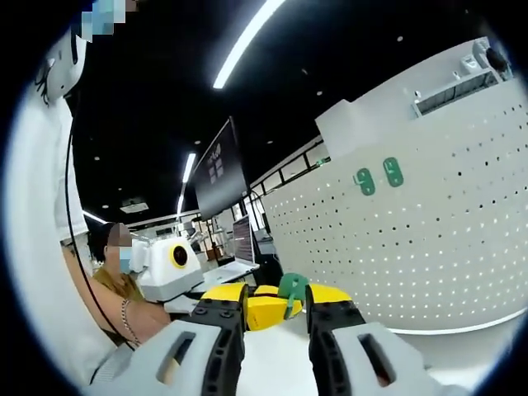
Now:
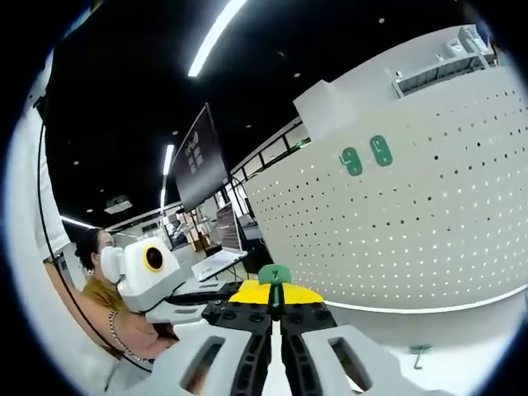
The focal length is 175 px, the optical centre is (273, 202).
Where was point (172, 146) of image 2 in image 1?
[193, 155]
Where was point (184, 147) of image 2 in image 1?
[206, 157]
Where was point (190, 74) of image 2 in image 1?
[215, 86]
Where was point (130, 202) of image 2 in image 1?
[147, 204]
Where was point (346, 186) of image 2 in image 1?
[359, 206]
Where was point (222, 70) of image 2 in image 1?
[246, 84]
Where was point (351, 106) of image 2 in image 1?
[372, 126]
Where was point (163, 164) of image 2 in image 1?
[184, 172]
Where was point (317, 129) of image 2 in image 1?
[337, 149]
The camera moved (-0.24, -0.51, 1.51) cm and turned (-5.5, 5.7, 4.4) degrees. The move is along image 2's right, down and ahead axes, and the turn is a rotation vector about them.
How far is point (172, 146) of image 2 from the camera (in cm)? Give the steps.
Same point in image 1: (193, 155)
Lens distortion: too large to triangulate
Depth ≈ 264.0 cm
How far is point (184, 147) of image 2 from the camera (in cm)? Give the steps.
Same point in image 1: (206, 157)
Lens distortion: too large to triangulate
Depth ≈ 82.2 cm
